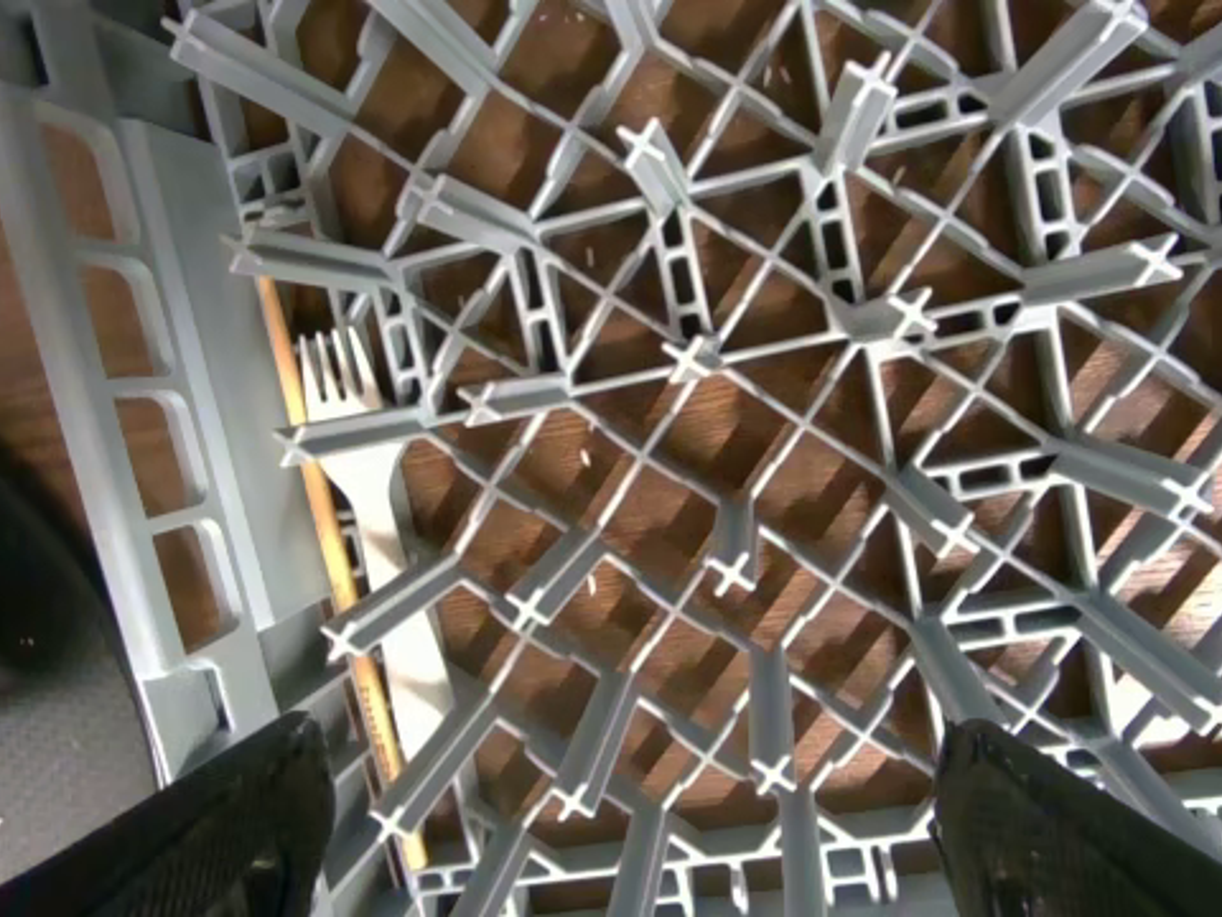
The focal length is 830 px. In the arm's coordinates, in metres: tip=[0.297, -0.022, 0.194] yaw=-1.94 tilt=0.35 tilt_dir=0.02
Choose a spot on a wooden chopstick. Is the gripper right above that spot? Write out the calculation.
Wooden chopstick: pixel (294, 378)
Going straight down, the gripper lands at: (712, 505)
Gap right in the picture ≈ -0.147 m
Gap up in the picture ≈ 0.041 m
Picture right, in the arm's axes = (cos(yaw), sin(yaw)) = (cos(-1.94), sin(-1.94)) = (-0.361, -0.933)
Picture up, in the arm's axes = (-sin(yaw), cos(yaw)) = (0.933, -0.361)
Move = gap right × picture right + gap up × picture up = -0.147 × (-0.361, -0.933) + 0.041 × (0.933, -0.361) = (0.091, 0.122) m
Target = tip + move = (0.297, -0.022) + (0.091, 0.122) = (0.388, 0.100) m
Length of the move = √(0.091² + 0.122²) = 0.152 m
Lined up (within 0.02 m)? 0.152 ≥ 0.02, so no
